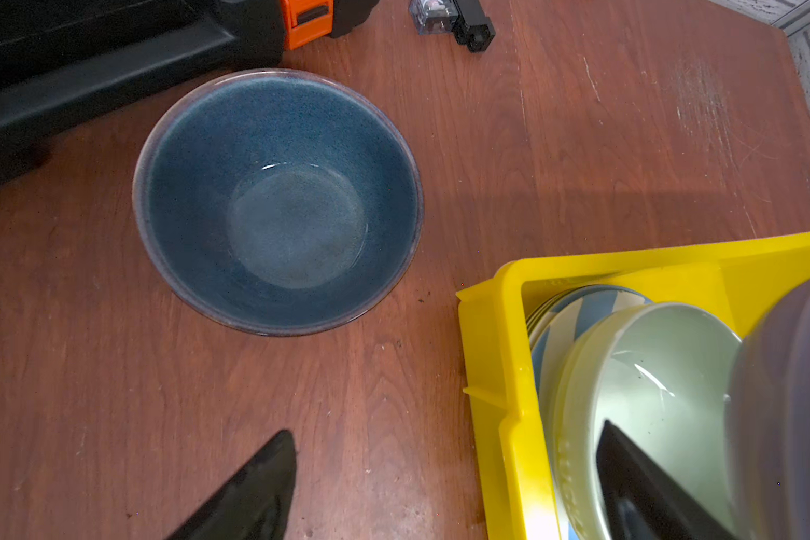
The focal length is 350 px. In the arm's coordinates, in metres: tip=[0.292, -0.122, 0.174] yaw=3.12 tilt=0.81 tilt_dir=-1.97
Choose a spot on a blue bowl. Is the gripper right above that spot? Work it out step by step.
Blue bowl: at (277, 201)
Spot straight below the gripper: (358, 388)
Gap right in the image ≈ -0.065 m
Gap up in the image ≈ 0.117 m
Image right, in the arm's axes = (cos(yaw), sin(yaw)) = (cos(3.12), sin(3.12)) = (-1.000, 0.022)
Image up, in the arm's axes = (-sin(yaw), cos(yaw)) = (-0.022, -1.000)
Move = gap right × image right + gap up × image up = -0.065 × (-1.000, 0.022) + 0.117 × (-0.022, -1.000) = (0.062, -0.118) m
Target = tip + move = (0.292, -0.122) + (0.062, -0.118) = (0.354, -0.240) m
Length of the move = √(0.062² + (-0.118)²) = 0.133 m
Lined up (within 0.02 m)? 0.133 ≥ 0.02, so no
